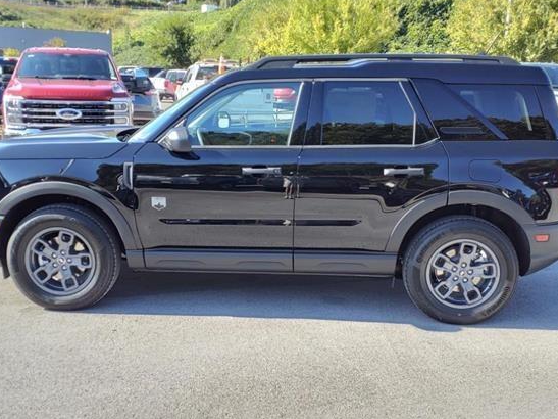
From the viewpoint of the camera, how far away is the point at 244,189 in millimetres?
4509

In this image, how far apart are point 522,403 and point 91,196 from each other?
3244 millimetres

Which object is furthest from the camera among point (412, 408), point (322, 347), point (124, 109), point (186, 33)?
point (186, 33)

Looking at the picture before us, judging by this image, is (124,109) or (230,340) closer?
(230,340)

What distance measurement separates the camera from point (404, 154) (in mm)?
4500

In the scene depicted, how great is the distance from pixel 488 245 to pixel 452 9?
3568 cm

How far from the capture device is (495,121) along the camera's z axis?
458cm

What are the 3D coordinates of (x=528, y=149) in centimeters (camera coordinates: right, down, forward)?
(186, -44, 452)

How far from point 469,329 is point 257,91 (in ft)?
7.92

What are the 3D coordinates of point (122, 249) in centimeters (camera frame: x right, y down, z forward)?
(-123, 32, 476)

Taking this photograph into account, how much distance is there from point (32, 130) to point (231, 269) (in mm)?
6513

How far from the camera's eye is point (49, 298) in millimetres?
4681

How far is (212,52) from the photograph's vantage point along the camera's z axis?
6154 cm

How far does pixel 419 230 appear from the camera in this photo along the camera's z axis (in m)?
4.67

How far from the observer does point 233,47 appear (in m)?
58.9

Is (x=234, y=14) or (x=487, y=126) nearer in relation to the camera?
(x=487, y=126)

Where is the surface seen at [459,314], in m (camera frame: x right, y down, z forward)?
(1.37, 0.79, 4.60)

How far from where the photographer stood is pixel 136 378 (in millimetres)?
3704

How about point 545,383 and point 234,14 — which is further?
point 234,14

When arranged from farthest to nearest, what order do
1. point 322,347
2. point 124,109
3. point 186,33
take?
point 186,33
point 124,109
point 322,347

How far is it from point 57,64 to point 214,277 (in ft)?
23.9

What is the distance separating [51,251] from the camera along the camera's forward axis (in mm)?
4685

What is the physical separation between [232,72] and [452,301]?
246 centimetres
